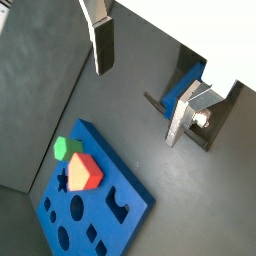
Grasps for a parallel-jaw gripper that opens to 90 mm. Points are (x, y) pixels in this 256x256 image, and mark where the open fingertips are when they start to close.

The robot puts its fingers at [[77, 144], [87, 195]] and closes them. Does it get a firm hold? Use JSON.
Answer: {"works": false, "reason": "blocked"}

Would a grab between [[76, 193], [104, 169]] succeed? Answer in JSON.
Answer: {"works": true}

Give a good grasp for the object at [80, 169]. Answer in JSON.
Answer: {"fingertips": [[86, 196], [87, 147]]}

